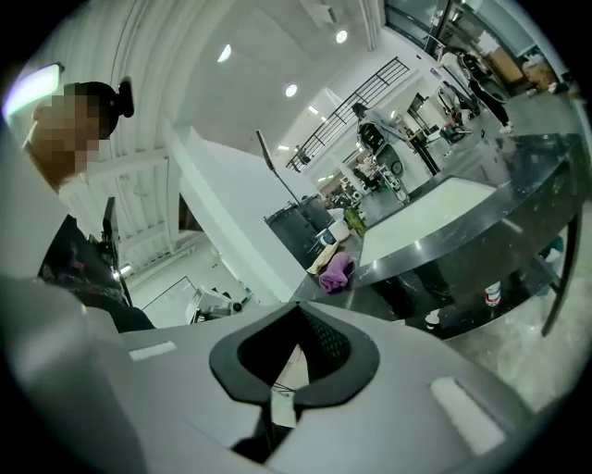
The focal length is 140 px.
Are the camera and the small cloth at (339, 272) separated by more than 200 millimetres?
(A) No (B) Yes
(B) Yes
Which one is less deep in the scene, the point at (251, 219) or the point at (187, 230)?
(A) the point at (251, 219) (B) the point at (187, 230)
(A) the point at (251, 219)
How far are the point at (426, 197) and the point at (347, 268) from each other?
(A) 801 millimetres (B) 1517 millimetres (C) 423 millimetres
(C) 423 millimetres
